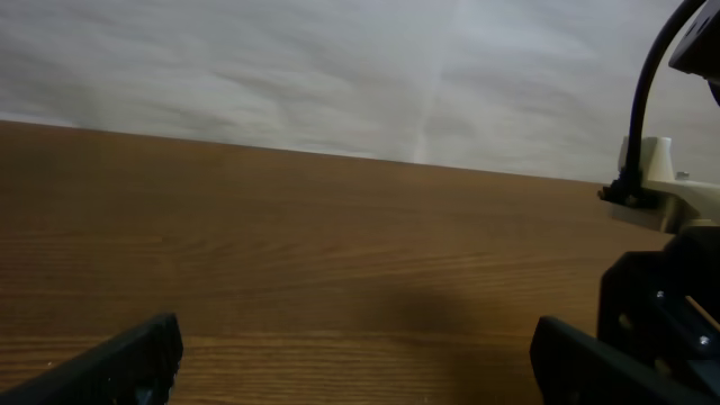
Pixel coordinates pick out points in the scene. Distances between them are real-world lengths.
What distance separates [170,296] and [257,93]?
0.36 metres

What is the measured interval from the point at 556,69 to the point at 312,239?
522 millimetres

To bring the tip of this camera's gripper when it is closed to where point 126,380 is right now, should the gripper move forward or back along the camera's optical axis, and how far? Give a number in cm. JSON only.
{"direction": "back", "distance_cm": 1.7}

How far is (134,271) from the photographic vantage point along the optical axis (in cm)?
32.7

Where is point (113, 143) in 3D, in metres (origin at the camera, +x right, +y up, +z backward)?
(-0.346, 0.086, -0.521)

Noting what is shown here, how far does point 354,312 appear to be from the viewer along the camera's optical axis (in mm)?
337

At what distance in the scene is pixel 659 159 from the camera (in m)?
0.21

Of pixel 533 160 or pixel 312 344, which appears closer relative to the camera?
pixel 312 344

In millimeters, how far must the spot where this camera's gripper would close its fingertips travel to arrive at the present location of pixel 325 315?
240

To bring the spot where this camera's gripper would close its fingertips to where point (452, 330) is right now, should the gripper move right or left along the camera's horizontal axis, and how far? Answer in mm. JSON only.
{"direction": "right", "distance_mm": 93}

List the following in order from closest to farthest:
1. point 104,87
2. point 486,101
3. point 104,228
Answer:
point 104,228, point 104,87, point 486,101

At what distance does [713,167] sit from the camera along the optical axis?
79.7 centimetres

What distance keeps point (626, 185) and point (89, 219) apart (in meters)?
0.47

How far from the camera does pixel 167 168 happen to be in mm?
492

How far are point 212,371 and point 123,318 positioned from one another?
0.09 meters

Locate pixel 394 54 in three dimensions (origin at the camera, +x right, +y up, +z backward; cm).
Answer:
(6.4, 23.4, -57.1)

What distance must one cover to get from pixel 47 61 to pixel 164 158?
20.5 cm

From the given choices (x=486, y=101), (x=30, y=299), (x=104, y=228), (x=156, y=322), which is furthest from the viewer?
(x=486, y=101)

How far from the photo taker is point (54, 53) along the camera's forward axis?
0.50m

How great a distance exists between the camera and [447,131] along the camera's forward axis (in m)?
0.66

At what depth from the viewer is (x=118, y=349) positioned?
0.08 m

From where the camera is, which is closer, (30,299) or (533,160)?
(30,299)

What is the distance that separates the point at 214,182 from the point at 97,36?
0.26 meters

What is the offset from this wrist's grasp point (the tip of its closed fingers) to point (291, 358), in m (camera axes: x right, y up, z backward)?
(-0.048, -0.085, -0.186)

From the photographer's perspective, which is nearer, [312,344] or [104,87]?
[312,344]

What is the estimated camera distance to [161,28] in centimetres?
50.2

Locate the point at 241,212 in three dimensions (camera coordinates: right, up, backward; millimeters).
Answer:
(-135, -11, -439)
